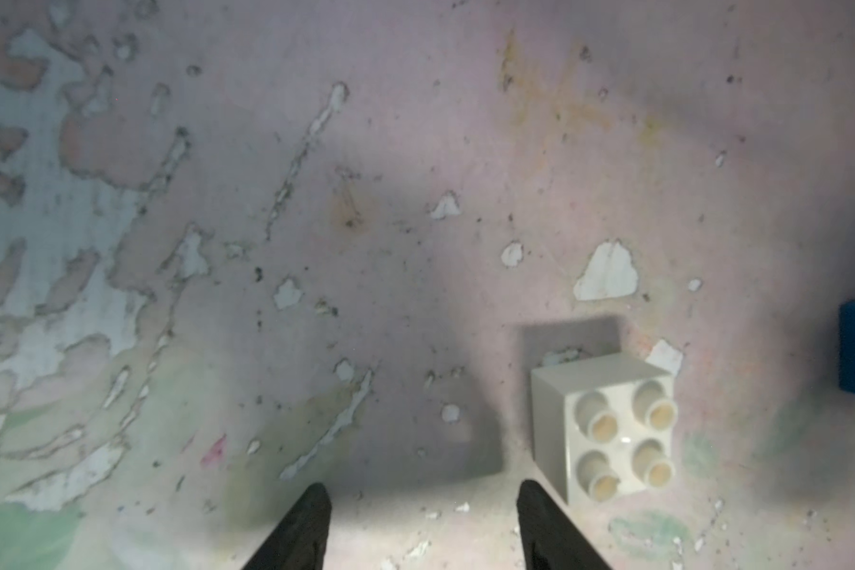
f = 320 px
[request] To center the white brick at (605, 434) on the gripper's axis, what sideways and vertical motion is required? Reply in plain English.
[reply] Needs 4.7 cm to the right and 2.2 cm up to point at the white brick at (605, 434).
